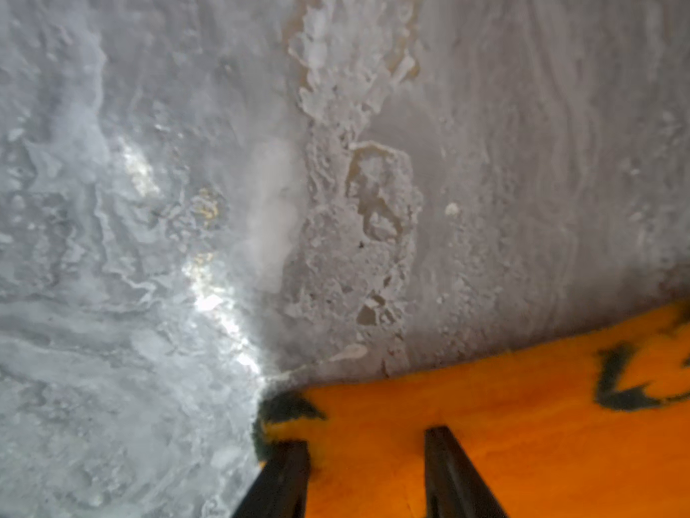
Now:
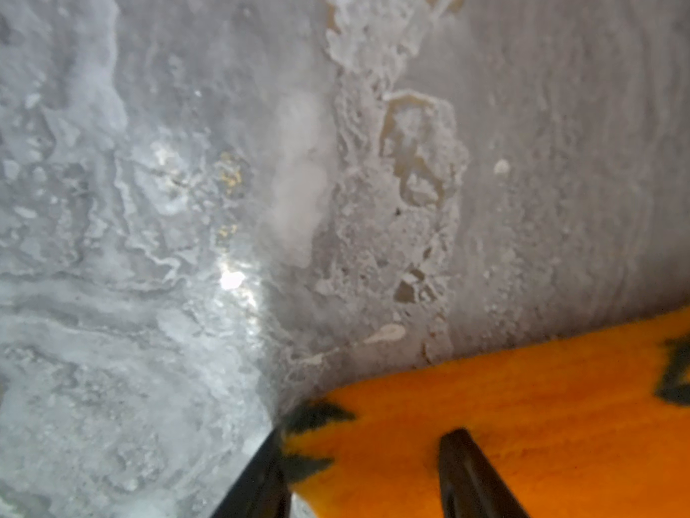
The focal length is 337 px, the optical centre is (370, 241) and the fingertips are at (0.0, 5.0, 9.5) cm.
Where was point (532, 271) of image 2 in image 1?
[478, 298]
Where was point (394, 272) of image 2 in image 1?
[358, 298]
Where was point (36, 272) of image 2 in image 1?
[8, 294]
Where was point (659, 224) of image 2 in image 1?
[583, 259]
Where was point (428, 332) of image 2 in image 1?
[388, 351]
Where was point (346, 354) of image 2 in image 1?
[313, 371]
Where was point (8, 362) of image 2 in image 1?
out of view
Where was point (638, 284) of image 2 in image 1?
[567, 310]
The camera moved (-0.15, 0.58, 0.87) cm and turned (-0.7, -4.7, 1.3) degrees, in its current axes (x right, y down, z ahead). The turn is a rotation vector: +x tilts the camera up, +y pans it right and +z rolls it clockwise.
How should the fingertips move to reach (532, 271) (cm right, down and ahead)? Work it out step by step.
Match in image 1: (478, 298)
Lens distortion: small
With the camera's turn undone = (478, 298) rotated by (0.7, 4.7, -1.3) degrees = (510, 293)
Shift in x = 510 - 532 = -22 px
Pixels from centre = 510 - 370 = 140 px
Depth = (focal length * move right - pixels from centre * move ahead) / shift = (337 * (-0.15) - 140 * 0.87) / (-22) = (-50.55 - 121.8) / (-22) = -172.35 / (-22) = 7.8 cm
Right of the camera = (x - centre x) * depth / focal length = (532 - 370) * 7.8 / 337 = 3.7 cm
Down from the camera = (y - centre y) * depth / focal length = (271 - 241) * 7.8 / 337 = 0.7 cm
From the fingertips = (right, down, depth) - fingertips = (3.7, 0.7, 7.8) - (0.0, 5.0, 9.5) = (3.7, -4.3, -1.7) cm
Would closing now pinch that exact spot? no
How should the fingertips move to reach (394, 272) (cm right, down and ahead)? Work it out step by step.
Match in image 1: (358, 298)
Lens distortion: small, but non-square pixels can throw off triangulation
Depth by eye ≈ 7.9 cm
Right of the camera = (x - centre x) * depth / focal length = (394 - 370) * 7.9 / 337 = 0.6 cm
Down from the camera = (y - centre y) * depth / focal length = (272 - 241) * 7.9 / 337 = 0.7 cm
From the fingertips = (right, down, depth) - fingertips = (0.6, 0.7, 7.9) - (0.0, 5.0, 9.5) = (0.6, -4.3, -1.6) cm
Would closing now pinch that exact spot? no
